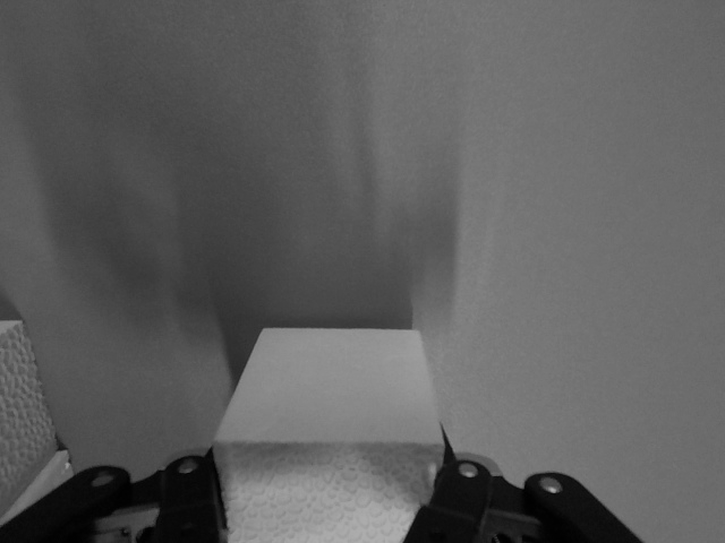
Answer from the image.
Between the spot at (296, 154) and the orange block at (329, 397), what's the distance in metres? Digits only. 0.082
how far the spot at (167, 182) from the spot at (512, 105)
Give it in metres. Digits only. 0.122
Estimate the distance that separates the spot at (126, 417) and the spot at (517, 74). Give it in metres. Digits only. 0.197
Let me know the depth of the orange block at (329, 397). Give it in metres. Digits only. 0.129
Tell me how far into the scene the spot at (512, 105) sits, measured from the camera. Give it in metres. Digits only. 0.150
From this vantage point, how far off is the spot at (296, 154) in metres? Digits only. 0.151
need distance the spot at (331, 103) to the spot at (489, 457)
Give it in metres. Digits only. 0.162
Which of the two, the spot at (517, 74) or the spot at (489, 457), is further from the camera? spot at (489, 457)
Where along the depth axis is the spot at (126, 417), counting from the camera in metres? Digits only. 0.177
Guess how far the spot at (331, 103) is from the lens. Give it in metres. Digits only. 0.147
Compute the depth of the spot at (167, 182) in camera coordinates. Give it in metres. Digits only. 0.151
